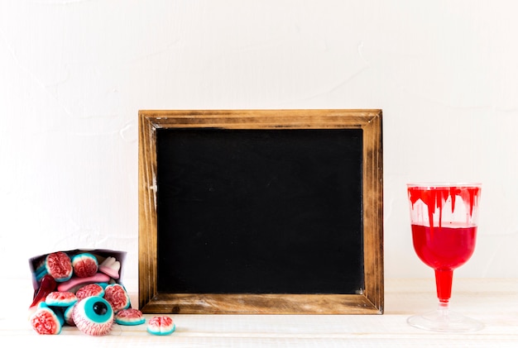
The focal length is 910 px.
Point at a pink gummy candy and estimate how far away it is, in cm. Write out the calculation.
Position in the image: (83, 281)
Endpoints: (58, 287), (108, 276)
Size in pixels = sqrt((108 - 58)**2 + (287 - 276)**2) = 51 px
Real size ~ 5.0 cm
Depth = focal length * real size / size in pixels = 910 * 5.0 / 51 = 89.2 cm
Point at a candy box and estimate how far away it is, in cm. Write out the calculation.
Position in the image: (78, 268)
Endpoints: (31, 271), (122, 264)
Size in pixels = sqrt((122 - 31)**2 + (271 - 264)**2) = 91 px
Real size ~ 8.9 cm
Depth = focal length * real size / size in pixels = 910 * 8.9 / 91 = 89.0 cm
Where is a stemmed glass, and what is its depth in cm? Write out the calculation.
Position in the image: (443, 244)
Endpoints: (443, 184), (443, 330)
Size in pixels = 330 - 184 = 146 px
Real size ~ 13.7 cm
Depth = focal length * real size / size in pixels = 910 * 13.7 / 146 = 85.4 cm
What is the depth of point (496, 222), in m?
1.06
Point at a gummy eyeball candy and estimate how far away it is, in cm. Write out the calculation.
Position in the image: (93, 316)
Endpoints: (76, 304), (111, 327)
Size in pixels = sqrt((111 - 76)**2 + (327 - 304)**2) = 42 px
Real size ~ 3.7 cm
Depth = focal length * real size / size in pixels = 910 * 3.7 / 42 = 80.2 cm
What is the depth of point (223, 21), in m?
1.04
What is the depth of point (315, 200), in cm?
89.6
